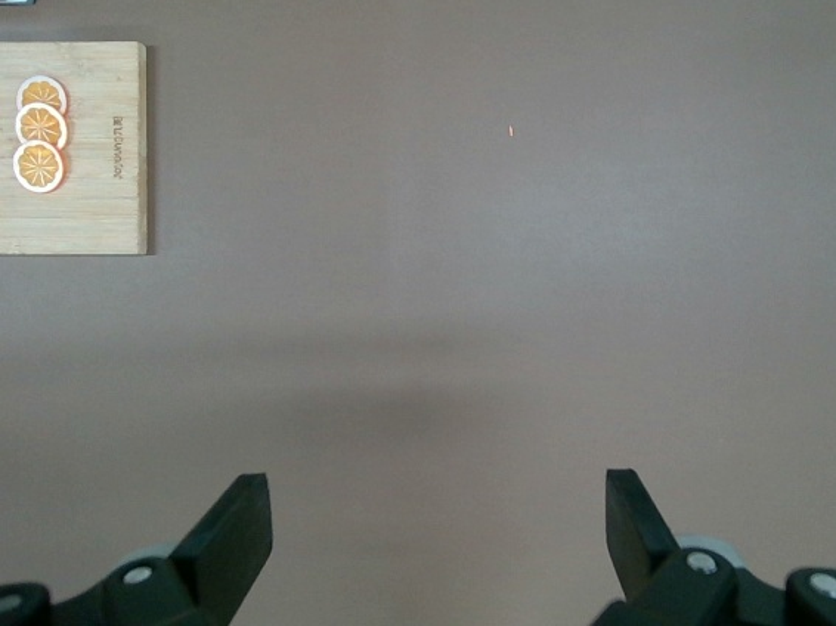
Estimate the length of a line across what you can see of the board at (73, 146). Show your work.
True size ≈ 23.4 cm
Opposite edges: (73, 43), (73, 253)
Size in pixels = 253 - 43 = 210 px
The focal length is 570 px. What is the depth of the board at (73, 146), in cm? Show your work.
Distance from the camera = focal length × true size / size in pixels = 570 × 23.4 / 210 = 63.5 cm
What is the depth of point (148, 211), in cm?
64.4
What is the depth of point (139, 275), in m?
0.65
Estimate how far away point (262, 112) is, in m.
0.64
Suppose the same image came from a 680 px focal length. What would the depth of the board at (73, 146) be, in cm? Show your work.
Distance from the camera = focal length × true size / size in pixels = 680 × 23.4 / 210 = 75.8 cm
